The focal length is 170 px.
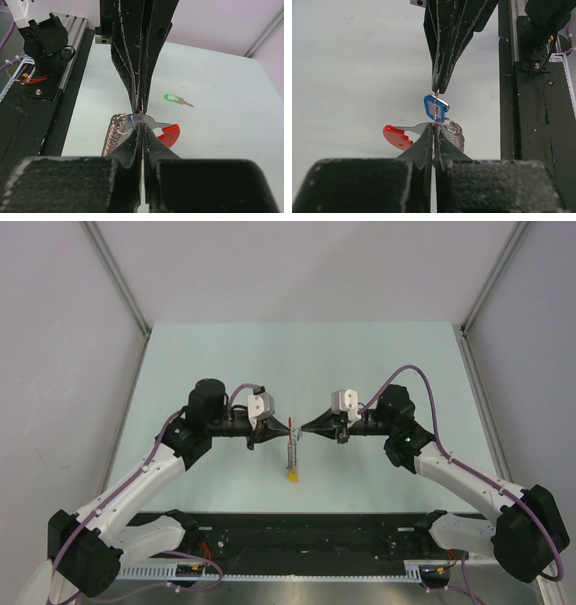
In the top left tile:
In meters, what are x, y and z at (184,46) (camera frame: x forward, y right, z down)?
(0.702, 0.166, -0.248)

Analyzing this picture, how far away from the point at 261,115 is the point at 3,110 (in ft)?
2.350

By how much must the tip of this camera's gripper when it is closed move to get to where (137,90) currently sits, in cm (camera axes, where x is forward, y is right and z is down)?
(2.1, -0.5, -3.4)

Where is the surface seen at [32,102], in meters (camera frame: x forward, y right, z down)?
(0.411, -0.266, -0.013)

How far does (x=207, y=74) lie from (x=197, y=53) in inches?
4.57

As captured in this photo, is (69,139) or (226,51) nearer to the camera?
(69,139)

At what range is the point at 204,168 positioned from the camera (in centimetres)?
3.3

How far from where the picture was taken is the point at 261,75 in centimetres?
69.5

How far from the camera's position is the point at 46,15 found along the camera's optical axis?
1.194ft

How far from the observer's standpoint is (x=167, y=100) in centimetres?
50.9

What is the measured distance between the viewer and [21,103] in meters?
0.403

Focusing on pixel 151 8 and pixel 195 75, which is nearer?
pixel 151 8

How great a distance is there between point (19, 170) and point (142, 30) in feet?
0.467

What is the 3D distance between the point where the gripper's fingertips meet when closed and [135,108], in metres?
0.034

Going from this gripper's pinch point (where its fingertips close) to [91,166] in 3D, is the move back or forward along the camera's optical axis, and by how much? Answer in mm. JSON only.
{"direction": "back", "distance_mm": 116}

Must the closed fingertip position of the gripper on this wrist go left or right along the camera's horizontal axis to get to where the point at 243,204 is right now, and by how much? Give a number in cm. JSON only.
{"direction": "right", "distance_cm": 1.8}

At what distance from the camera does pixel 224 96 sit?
576 millimetres

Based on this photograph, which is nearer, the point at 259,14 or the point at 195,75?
the point at 195,75

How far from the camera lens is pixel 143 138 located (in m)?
0.110

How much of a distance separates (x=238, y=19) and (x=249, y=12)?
0.137 feet

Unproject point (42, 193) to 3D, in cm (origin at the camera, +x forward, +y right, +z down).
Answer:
(3.1, -1.8, 1.5)

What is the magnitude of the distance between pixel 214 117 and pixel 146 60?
412 mm

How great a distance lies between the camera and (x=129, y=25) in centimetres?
14.0

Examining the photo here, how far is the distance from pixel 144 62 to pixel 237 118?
46.9cm

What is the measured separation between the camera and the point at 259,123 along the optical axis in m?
0.534

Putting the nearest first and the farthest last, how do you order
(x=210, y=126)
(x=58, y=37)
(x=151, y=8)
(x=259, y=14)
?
(x=151, y=8) → (x=58, y=37) → (x=210, y=126) → (x=259, y=14)

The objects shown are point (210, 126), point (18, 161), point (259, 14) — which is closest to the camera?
point (18, 161)
